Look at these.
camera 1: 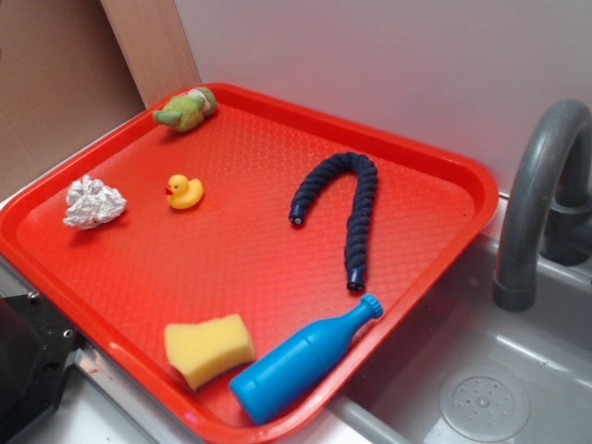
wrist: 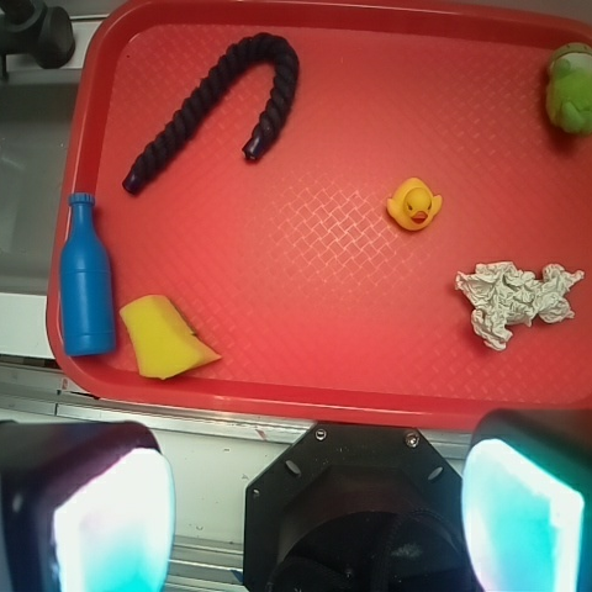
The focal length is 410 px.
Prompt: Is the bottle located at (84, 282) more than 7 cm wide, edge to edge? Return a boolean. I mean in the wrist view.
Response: false

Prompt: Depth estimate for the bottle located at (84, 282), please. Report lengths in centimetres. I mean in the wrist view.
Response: About 26.6 cm from the camera.

